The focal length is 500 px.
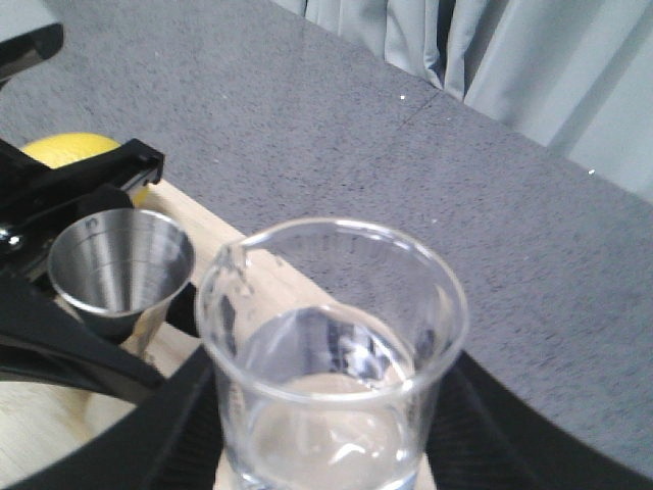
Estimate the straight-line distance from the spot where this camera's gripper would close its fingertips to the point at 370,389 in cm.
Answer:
3.1

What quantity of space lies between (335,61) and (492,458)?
1.817ft

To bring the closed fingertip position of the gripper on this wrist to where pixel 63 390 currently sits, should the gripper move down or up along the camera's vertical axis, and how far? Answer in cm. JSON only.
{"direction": "down", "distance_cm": 5.4}

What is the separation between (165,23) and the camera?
22.14 inches

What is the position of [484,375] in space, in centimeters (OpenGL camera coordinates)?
(2.9, -2.6, -9.4)

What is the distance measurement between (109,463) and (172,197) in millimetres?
329

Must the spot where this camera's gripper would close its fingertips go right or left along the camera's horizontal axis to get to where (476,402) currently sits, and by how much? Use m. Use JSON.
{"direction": "right", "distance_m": 0.024}

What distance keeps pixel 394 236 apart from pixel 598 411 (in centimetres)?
25.5

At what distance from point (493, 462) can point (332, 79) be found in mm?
521

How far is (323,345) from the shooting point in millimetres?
150

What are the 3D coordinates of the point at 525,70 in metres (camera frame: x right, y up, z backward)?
(0.201, 0.167, -0.516)

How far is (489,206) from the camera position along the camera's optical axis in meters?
0.466

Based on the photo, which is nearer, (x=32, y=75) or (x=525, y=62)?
(x=32, y=75)

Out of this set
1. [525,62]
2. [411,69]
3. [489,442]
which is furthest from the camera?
[411,69]

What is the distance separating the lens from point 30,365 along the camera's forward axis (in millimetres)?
186

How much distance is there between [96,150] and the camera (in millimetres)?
308

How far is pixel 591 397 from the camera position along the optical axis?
35.7 cm

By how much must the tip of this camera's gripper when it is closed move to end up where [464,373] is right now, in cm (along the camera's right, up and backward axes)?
(2.4, 0.6, 2.4)

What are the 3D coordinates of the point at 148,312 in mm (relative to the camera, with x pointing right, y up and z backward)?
(-61, -26, -167)

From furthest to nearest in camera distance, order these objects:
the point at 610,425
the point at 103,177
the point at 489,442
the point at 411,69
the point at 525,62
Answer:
the point at 411,69 → the point at 525,62 → the point at 610,425 → the point at 103,177 → the point at 489,442

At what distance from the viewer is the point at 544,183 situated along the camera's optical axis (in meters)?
0.502

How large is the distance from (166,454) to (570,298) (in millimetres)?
407

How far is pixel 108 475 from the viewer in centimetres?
6.5

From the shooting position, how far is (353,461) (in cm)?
11.7

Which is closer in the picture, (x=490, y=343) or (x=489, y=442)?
(x=489, y=442)

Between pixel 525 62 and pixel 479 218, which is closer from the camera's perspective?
pixel 479 218
